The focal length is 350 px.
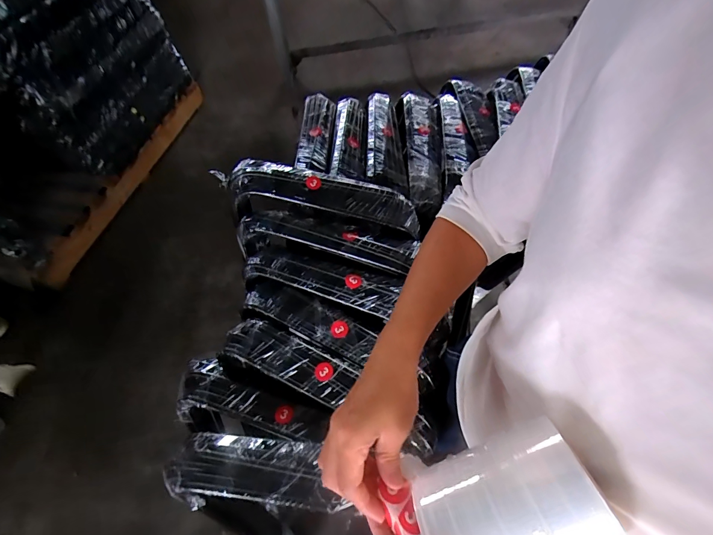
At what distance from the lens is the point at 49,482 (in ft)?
3.772

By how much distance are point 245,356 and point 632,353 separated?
1.455 feet

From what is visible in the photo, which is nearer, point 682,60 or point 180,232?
point 682,60

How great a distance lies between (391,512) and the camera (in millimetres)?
259

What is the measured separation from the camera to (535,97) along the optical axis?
10.13 inches

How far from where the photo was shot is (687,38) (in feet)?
0.498

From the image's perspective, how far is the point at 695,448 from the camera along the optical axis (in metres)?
0.155

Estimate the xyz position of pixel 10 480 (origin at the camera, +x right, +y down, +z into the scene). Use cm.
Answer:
(-112.3, 69.1, 112.6)

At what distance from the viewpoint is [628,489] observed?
0.640 feet

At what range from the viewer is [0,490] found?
1.106 metres

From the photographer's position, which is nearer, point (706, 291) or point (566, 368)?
point (706, 291)

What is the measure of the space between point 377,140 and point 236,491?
60.3 centimetres

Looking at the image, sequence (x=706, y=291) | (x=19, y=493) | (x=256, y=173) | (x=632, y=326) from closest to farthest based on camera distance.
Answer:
(x=706, y=291) < (x=632, y=326) < (x=256, y=173) < (x=19, y=493)

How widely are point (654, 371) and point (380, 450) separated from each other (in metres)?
0.187

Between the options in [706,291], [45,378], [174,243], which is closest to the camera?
[706,291]

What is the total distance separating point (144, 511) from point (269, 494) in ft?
3.641

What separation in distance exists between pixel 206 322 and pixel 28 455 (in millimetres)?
713

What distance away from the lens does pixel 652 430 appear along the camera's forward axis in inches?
6.75

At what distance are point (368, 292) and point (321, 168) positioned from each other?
26.2cm

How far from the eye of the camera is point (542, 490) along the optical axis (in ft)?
0.679

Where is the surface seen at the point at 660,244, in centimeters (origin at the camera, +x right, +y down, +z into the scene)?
(13.8, -1.0, 15.7)

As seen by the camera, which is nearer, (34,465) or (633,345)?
(633,345)

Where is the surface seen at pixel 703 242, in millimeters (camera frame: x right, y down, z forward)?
(145, -10, 145)
